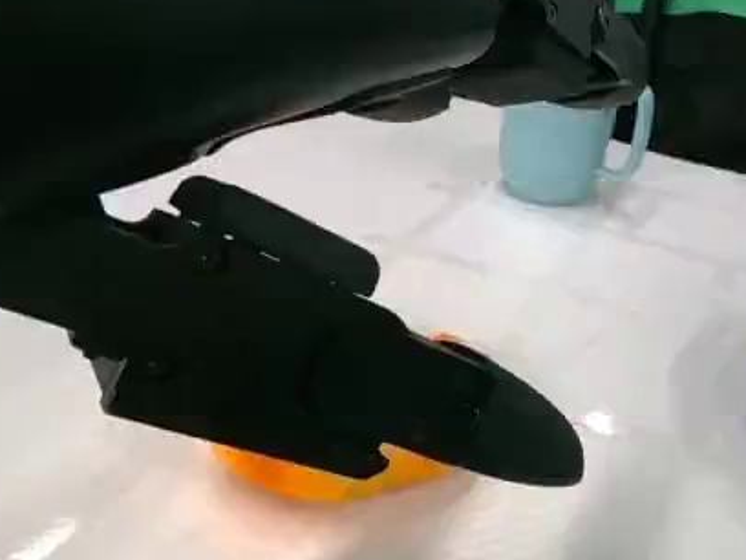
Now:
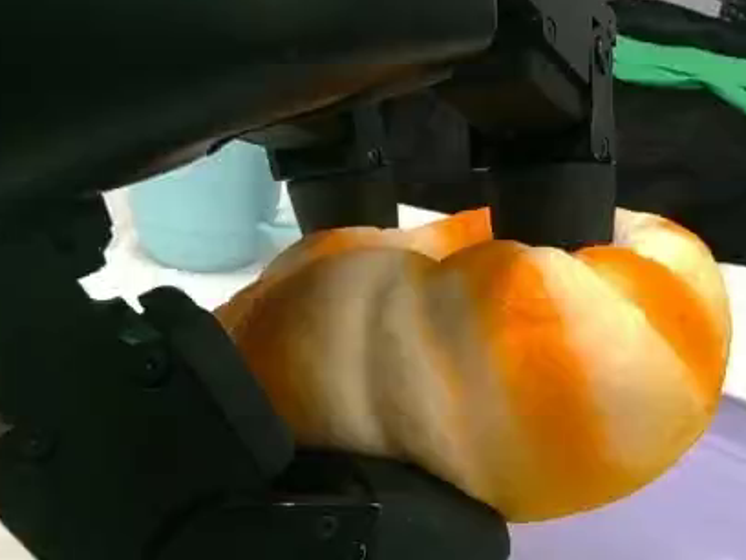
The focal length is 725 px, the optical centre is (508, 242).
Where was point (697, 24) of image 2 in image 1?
out of view
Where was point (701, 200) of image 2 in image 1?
out of view
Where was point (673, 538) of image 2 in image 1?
out of view
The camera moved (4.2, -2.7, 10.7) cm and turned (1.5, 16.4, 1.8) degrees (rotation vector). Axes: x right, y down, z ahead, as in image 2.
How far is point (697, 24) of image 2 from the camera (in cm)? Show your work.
Same point in image 1: out of view, so can't triangulate
Depth ~ 109.0 cm
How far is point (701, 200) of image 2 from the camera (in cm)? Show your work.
Same point in image 1: out of view, so can't triangulate
Depth ~ 73.8 cm
